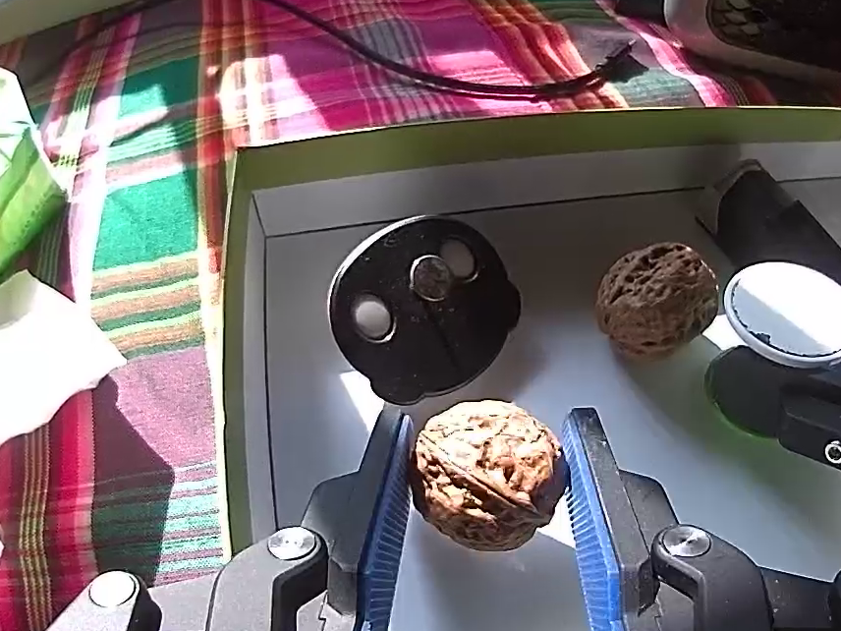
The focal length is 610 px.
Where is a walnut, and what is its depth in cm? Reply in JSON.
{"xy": [487, 471], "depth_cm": 10.3}
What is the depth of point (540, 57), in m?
0.243
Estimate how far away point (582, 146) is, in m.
0.170
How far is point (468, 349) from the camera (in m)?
0.142
